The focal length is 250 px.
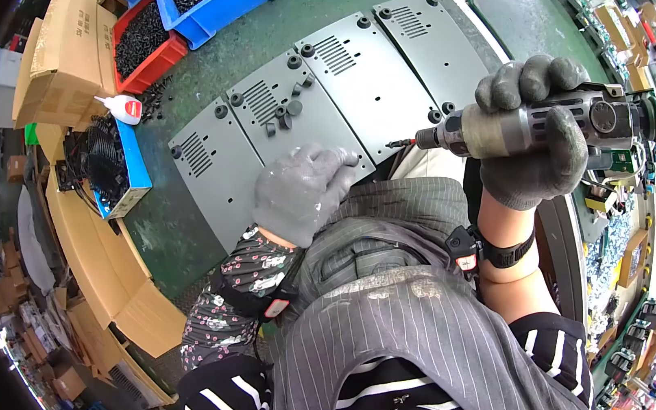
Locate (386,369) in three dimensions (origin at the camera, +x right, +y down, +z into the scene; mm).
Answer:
(47, 143, 178)

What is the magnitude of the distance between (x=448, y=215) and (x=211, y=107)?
44.6 cm

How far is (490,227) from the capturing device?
0.215 metres

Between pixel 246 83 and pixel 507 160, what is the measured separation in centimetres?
31.8

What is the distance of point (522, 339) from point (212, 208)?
0.404 meters

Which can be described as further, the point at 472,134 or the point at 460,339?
the point at 460,339

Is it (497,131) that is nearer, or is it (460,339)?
(497,131)

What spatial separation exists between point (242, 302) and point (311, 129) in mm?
224

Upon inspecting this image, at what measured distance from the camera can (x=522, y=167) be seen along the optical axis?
130 mm

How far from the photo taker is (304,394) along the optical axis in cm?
16.5

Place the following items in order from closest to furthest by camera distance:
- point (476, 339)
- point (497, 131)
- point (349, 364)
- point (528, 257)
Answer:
1. point (497, 131)
2. point (349, 364)
3. point (476, 339)
4. point (528, 257)

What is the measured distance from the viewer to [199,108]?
1.045 feet

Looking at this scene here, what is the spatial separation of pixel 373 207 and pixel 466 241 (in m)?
0.255

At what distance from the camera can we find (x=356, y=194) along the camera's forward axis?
1.617 feet

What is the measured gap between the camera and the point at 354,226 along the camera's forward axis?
407 mm

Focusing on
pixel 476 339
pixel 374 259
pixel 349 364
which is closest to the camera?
pixel 349 364

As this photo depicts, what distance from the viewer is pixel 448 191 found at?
0.449 metres

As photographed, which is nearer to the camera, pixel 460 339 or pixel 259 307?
pixel 460 339

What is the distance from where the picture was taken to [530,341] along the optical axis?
0.514 ft

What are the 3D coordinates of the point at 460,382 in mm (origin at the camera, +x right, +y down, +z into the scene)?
(104, 146, 143)

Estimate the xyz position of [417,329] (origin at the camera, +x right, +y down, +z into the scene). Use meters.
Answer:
(0.081, 0.117, 0.202)

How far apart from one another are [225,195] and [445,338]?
0.308m

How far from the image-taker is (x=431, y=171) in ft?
1.528
